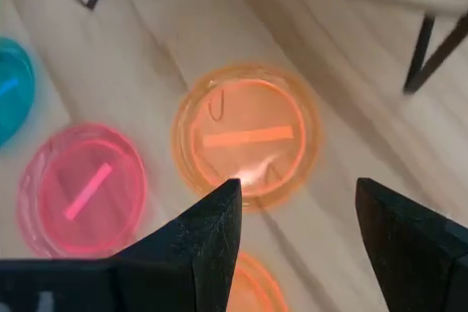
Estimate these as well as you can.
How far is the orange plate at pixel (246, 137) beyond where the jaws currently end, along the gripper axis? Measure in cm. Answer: 22.7
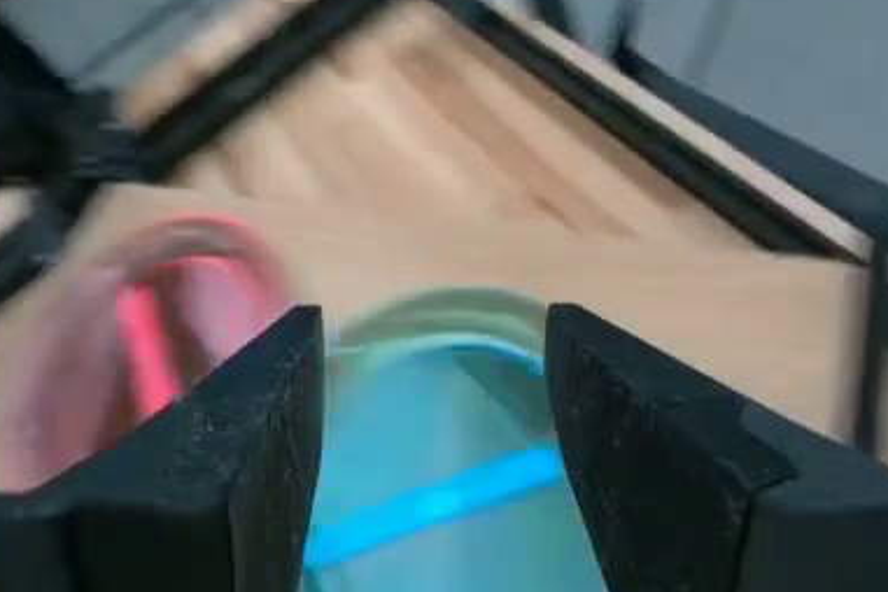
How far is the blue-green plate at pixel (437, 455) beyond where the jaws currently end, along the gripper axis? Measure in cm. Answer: 13.1
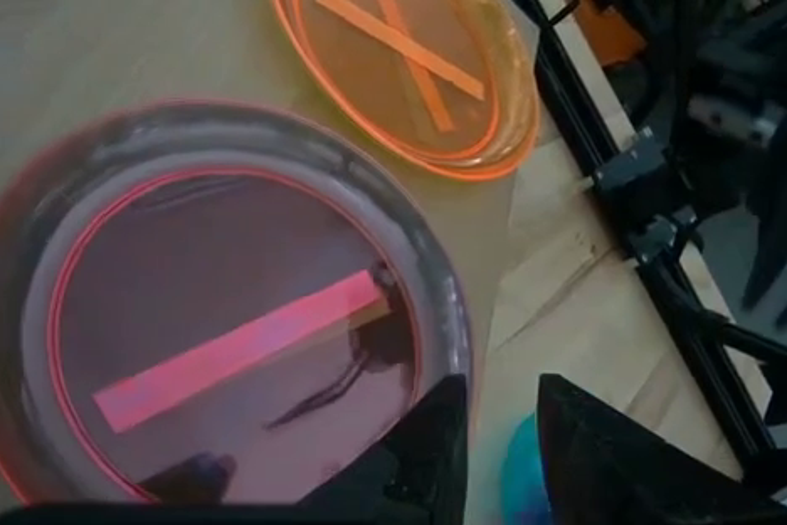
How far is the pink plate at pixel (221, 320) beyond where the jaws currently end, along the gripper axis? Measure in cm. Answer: 6.1
